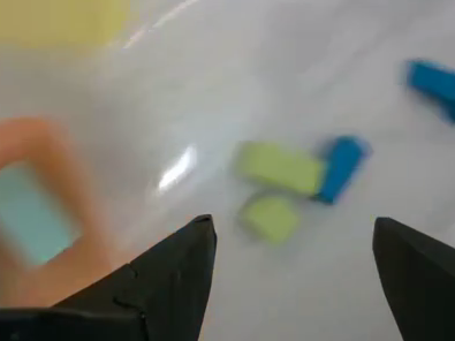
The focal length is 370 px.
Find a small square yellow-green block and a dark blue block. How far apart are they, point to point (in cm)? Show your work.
Small square yellow-green block: pixel (290, 169), depth ≈ 30.1 cm
Dark blue block: pixel (344, 156), depth ≈ 32.6 cm
Offset in the image plane ≈ 5.1 cm
Depth offset = 32.6 − 30.1 = 2.5 cm
Straight-line distance = √(offset in the image plane² + depth offset²) = √(5.1² + 2.5²) = 5.7 cm
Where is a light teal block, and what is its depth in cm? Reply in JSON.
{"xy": [20, 210], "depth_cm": 22.0}
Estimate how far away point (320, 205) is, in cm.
35.2
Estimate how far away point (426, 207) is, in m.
0.412
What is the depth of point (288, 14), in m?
0.325
